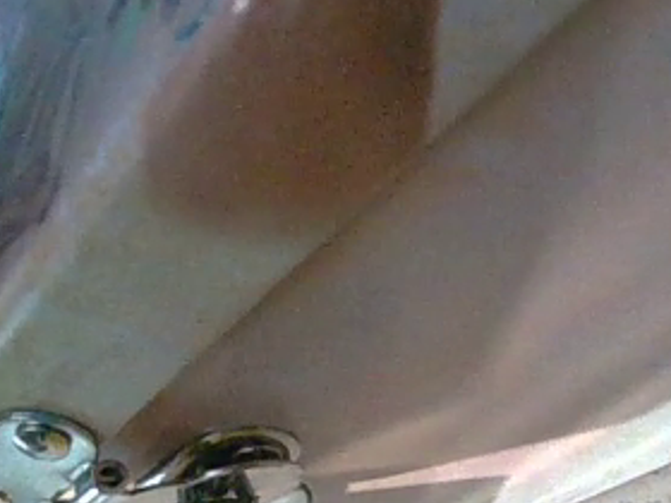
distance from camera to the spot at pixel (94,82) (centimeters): 6
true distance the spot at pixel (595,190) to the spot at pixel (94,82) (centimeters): 3
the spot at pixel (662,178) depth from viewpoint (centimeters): 6
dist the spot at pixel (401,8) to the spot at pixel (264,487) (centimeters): 6
